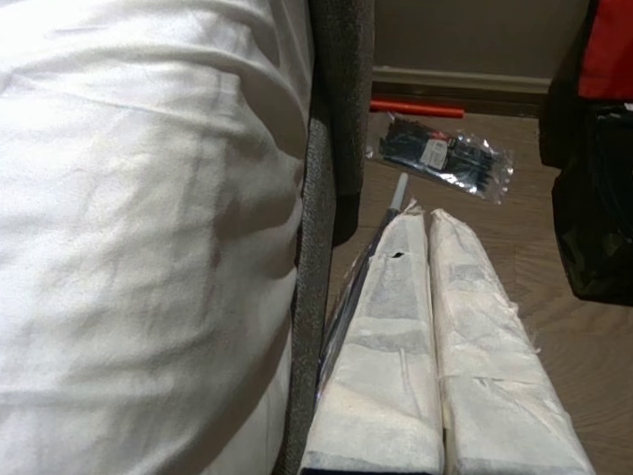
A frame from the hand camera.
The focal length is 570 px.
Is it the case that the spot at column 190, row 115 lies farther from the camera than the spot at column 146, row 424? Reply YES or NO.
Answer:
YES
Measure the straight-line distance from the spot at column 184, row 161 to the spot at column 632, row 61. Reply in plain English.
Answer:
Roughly 675 mm in a straight line.
How far are the spot at column 44, row 100 and the spot at column 126, row 147 from each other? Reply in plain English.
Answer:
Roughly 35 mm.
Okay, how far behind the spot at column 184, row 161 does the spot at column 409, row 37 sit? Reply in plain English.
Answer:
The gap is 569 mm.
Please tell me whether the spot at column 126, row 147 or the spot at column 632, row 61 is farther from the camera. Reply in plain English.
Answer:
The spot at column 632, row 61 is further away.
Next, the distance between the spot at column 409, row 37 and the spot at column 190, row 115. Reply in plain English.
Answer:
I get 635 mm.
